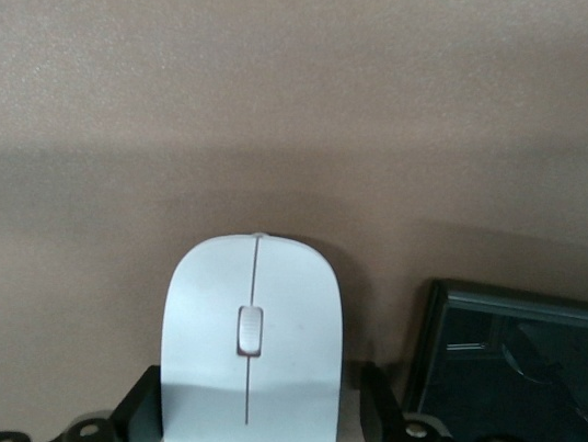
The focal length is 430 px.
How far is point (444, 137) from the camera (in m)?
0.129
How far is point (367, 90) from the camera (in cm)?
12.7
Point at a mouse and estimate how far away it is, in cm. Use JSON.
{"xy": [252, 329], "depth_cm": 12.6}
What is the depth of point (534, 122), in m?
0.126
